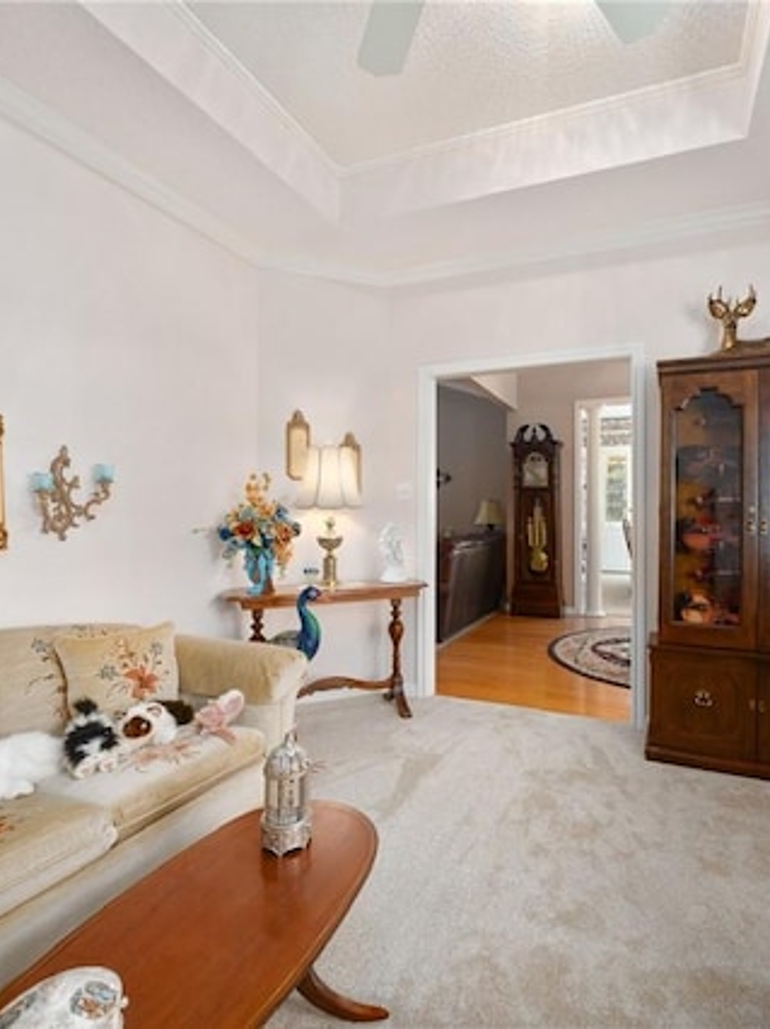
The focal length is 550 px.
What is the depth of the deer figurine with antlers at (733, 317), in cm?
287.1
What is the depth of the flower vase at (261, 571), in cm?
316.4
